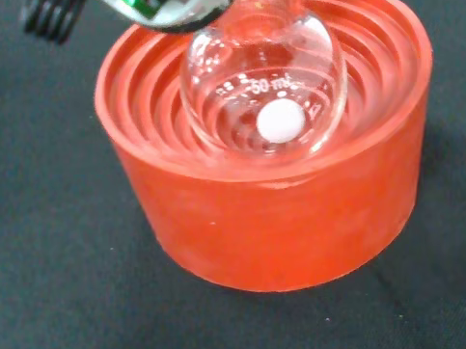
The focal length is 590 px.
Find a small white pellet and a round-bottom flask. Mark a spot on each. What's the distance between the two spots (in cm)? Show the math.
Small white pellet: pixel (281, 120), depth ≈ 15.6 cm
Round-bottom flask: pixel (265, 81), depth ≈ 15.6 cm
Offset in the image plane ≈ 1.1 cm
Depth offset = 15.6 - 15.6 = 0.0 cm
Distance = sqrt(offset in the image plane^2 + depth offset^2) = sqrt(1.1^2 + 0.0^2) = 1.1 cm
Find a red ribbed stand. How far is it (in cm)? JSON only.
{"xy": [267, 197], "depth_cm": 14.5}
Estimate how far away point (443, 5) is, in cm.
26.3
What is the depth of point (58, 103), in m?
0.25
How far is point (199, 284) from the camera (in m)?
0.18
